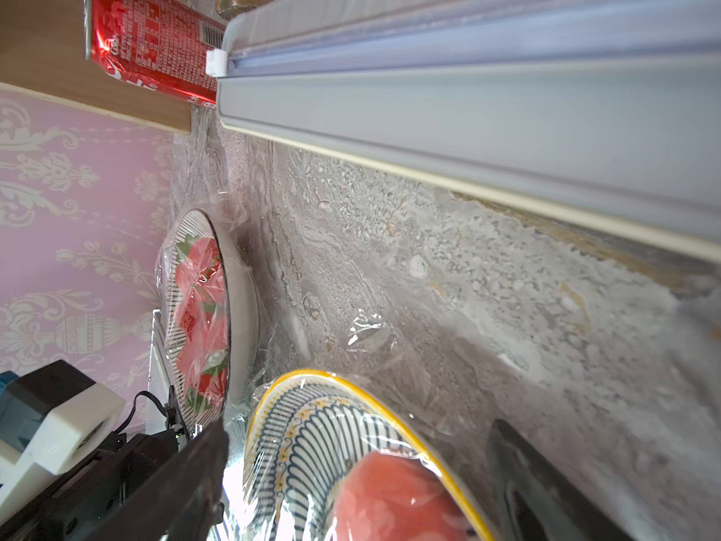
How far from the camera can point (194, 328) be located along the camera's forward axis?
0.858 ft

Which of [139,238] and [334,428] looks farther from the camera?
[139,238]

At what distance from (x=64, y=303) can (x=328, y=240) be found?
0.629 m

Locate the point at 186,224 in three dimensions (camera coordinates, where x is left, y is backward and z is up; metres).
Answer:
(0.172, -0.294, 0.042)

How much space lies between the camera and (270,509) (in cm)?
20.3

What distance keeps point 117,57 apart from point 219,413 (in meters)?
0.256

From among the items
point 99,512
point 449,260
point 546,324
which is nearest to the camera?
point 546,324

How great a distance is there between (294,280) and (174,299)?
0.519ft

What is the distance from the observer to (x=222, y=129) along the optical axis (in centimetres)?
33.8

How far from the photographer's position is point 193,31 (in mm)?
230

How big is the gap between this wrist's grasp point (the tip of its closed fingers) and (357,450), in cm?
7.6

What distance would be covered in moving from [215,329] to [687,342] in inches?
9.79

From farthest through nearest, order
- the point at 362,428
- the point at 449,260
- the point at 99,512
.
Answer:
the point at 99,512 > the point at 362,428 > the point at 449,260

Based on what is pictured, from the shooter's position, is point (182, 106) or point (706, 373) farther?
point (182, 106)

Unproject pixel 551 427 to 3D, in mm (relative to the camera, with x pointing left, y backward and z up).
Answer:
(-66, -108, -51)

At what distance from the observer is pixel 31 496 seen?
175mm

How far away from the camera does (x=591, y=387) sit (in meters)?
0.100

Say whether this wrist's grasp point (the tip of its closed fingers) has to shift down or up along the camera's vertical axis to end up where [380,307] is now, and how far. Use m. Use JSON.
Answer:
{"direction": "up", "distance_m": 0.031}

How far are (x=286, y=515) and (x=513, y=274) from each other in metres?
0.198

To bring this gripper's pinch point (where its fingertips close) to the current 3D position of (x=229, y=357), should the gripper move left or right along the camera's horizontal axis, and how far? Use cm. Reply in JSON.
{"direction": "left", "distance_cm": 9.3}

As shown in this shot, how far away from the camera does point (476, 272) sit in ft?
0.413

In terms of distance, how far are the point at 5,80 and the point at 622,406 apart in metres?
0.548

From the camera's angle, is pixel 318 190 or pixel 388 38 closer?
pixel 388 38

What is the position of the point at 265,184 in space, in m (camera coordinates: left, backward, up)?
(0.083, -0.261, 0.070)

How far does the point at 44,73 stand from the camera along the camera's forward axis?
326mm

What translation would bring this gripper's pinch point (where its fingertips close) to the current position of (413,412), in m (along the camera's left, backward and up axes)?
(-0.028, -0.054, -0.016)

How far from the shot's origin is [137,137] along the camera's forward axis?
518mm
